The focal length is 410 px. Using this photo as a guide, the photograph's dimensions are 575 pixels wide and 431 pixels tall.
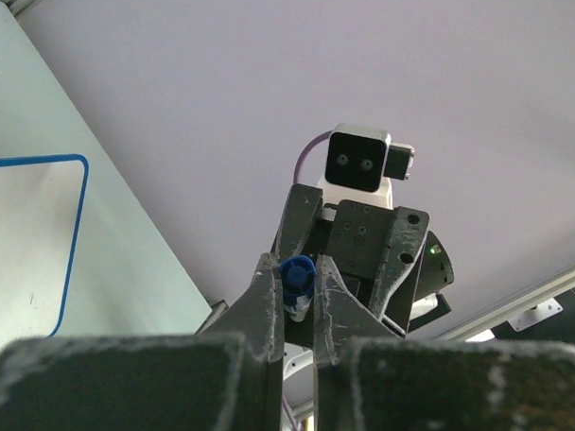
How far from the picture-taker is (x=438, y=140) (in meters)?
0.77

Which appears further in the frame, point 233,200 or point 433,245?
point 233,200

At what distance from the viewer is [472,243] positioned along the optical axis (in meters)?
0.80

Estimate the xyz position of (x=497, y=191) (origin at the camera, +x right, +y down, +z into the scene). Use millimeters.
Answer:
(411, -47, 772)

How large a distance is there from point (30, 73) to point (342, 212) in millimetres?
717

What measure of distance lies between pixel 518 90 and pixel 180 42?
0.65 m

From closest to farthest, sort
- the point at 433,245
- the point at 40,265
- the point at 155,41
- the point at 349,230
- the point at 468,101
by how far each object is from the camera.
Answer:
the point at 349,230 < the point at 433,245 < the point at 40,265 < the point at 468,101 < the point at 155,41

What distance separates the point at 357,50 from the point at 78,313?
636mm

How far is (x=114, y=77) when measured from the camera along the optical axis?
2.734ft

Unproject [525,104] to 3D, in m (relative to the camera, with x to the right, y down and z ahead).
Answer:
(0.445, -0.208, 0.735)

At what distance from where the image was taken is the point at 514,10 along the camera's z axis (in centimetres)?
70.8

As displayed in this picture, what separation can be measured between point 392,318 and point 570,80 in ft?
2.40

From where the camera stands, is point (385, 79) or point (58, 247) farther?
point (385, 79)

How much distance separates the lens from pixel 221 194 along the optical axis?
85.1 cm

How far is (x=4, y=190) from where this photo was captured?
330mm

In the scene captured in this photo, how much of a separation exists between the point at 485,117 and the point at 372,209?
601 mm

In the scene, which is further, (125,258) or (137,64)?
(137,64)

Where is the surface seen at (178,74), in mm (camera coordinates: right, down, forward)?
(-216, -280, 816)

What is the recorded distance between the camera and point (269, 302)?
97 mm

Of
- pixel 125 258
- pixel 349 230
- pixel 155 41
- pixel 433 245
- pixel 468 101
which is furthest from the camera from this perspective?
pixel 155 41

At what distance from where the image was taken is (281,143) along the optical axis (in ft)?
2.67

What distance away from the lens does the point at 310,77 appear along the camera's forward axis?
78.2 cm

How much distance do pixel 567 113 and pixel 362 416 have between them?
2.930ft
